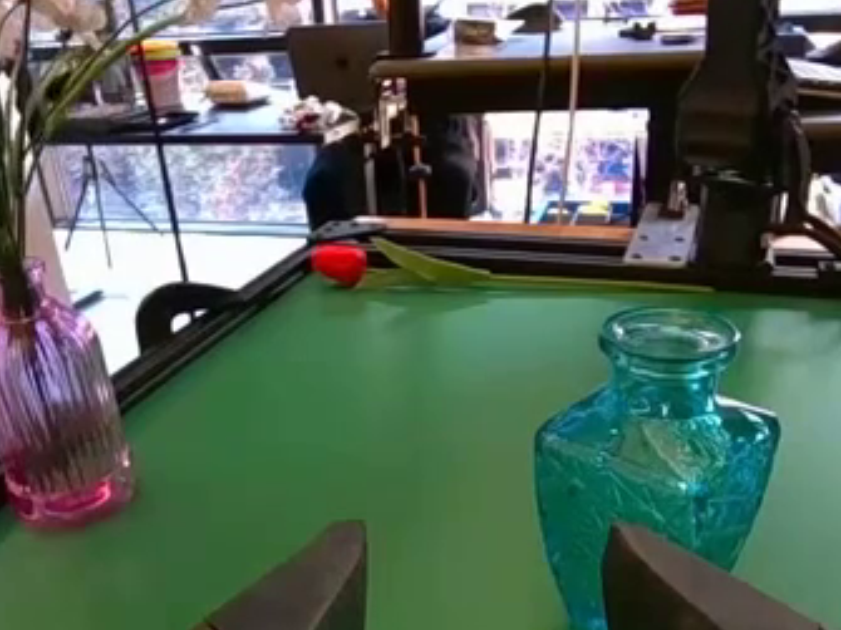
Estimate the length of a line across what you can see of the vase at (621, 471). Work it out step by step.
True size ≈ 8.8 cm
Endpoints: (538, 507), (764, 410)
Size in the image = √((764 − 538)² + (507 − 410)²) = 246 px
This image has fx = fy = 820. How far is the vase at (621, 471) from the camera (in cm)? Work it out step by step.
Distance = focal length × true size ÷ size in the image = 820 × 8.8 ÷ 246 = 29.3 cm
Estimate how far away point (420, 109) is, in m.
1.053
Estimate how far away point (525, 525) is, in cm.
39.7
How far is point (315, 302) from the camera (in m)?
0.670
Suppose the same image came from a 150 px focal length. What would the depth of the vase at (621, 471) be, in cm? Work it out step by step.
Distance = focal length × true size ÷ size in the image = 150 × 8.8 ÷ 246 = 5.4 cm
